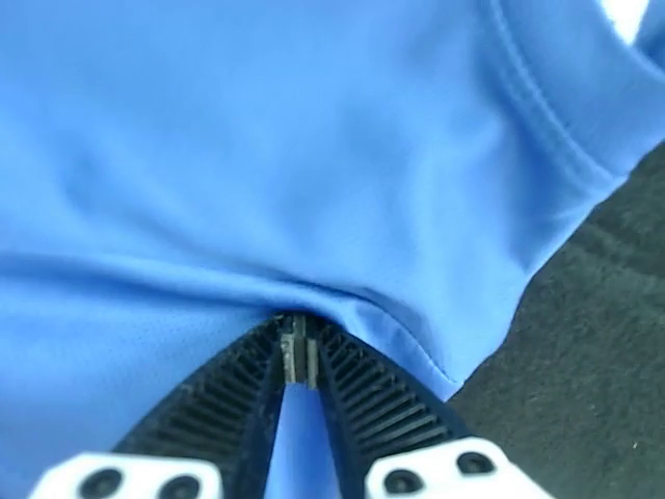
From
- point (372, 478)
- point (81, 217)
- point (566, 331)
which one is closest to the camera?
point (372, 478)

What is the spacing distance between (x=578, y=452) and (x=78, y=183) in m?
0.17

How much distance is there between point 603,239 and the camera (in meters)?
0.13

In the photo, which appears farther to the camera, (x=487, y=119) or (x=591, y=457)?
(x=591, y=457)

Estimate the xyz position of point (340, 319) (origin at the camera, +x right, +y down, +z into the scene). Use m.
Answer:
(0.003, 0.020, 0.123)

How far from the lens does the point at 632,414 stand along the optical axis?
0.15 meters

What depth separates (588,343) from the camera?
5.60 inches

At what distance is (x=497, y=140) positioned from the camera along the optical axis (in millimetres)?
117

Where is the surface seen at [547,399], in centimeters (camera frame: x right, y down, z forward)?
(6.7, 4.8, 14.6)

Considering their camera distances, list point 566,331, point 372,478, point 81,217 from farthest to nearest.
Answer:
point 566,331
point 81,217
point 372,478

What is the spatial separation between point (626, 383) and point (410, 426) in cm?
9.8

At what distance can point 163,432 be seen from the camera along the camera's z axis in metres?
0.08

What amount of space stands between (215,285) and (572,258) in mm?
99

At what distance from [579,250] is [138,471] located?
12.2 cm

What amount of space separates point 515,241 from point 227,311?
0.08 meters

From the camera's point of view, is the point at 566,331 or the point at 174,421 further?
the point at 566,331

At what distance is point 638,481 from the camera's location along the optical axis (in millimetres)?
158

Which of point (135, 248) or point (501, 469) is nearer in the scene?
point (501, 469)

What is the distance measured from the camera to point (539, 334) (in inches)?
5.51

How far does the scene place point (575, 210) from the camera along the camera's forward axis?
0.12 metres

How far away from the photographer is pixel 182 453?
0.08m

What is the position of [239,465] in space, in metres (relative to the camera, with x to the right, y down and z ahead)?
(-0.015, 0.037, 0.079)

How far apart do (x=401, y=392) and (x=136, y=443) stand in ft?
0.17
